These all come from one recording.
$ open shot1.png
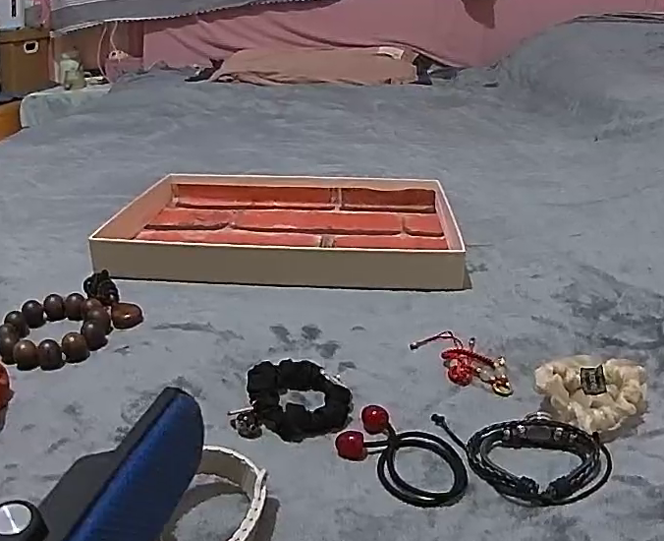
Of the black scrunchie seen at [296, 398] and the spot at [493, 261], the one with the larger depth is the spot at [493, 261].
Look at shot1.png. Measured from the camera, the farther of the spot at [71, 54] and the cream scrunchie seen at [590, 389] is the spot at [71, 54].
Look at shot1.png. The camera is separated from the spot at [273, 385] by thirty-seven centimetres.
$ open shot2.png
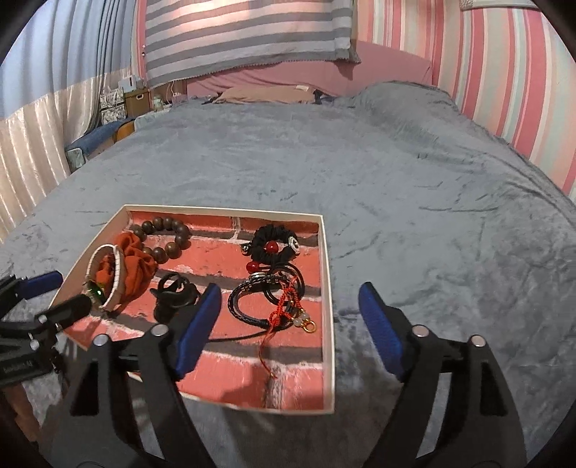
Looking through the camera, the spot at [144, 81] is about one hundred forty-four centimetres away.
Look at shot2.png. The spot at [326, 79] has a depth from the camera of one hundred thirty-six centimetres.
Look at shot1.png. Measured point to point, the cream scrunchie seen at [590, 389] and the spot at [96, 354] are thirty-three centimetres apart.
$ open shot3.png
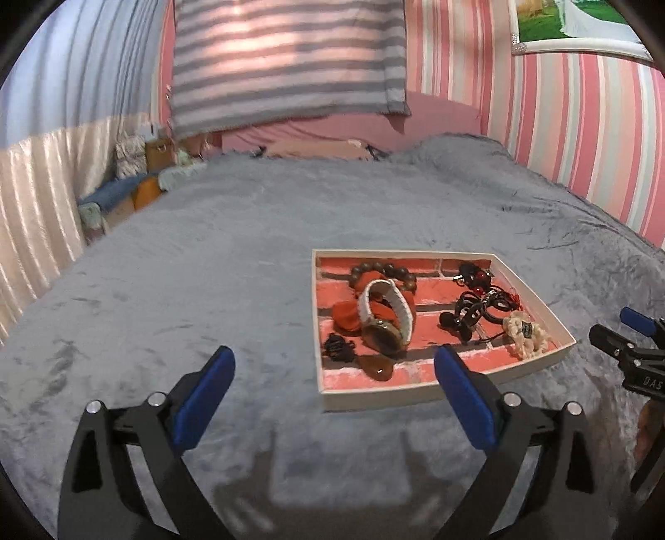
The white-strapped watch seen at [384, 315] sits twenty-six centimetres from the camera.
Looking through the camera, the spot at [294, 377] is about twenty-three centimetres away.
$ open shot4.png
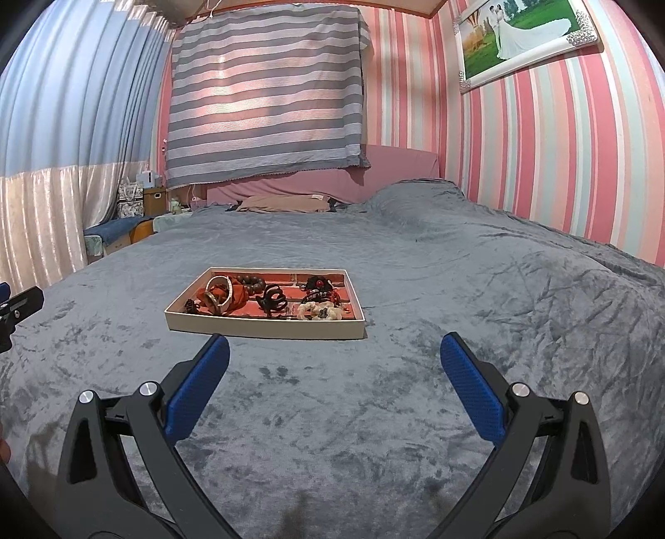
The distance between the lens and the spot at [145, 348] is thirty-one centimetres.
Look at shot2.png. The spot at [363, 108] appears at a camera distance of one hundred thirteen centimetres.
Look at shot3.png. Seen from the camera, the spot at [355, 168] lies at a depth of one hundred sixteen centimetres.
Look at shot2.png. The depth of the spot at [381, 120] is eighty-nine centimetres.
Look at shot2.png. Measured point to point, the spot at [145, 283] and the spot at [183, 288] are eight centimetres apart.
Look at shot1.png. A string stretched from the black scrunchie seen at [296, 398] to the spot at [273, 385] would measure two centimetres.
